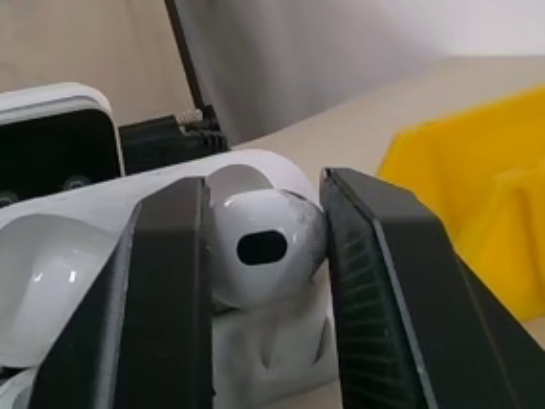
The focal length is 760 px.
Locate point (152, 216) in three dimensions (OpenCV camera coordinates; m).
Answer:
(-0.013, 0.001, 0.079)

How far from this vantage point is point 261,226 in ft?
0.305

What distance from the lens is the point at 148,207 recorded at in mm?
82

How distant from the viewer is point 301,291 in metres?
0.096

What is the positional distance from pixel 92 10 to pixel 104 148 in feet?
2.942

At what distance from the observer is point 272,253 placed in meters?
0.093

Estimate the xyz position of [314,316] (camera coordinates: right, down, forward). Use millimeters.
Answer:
(6, 16, 108)

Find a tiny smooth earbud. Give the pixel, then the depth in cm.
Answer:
(262,249), 9.3 cm

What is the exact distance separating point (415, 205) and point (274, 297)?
0.021 metres

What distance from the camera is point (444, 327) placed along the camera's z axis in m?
0.067

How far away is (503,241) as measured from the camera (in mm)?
371

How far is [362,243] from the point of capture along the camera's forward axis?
0.079 m

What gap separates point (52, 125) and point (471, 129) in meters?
0.347

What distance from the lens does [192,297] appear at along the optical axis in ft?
0.219
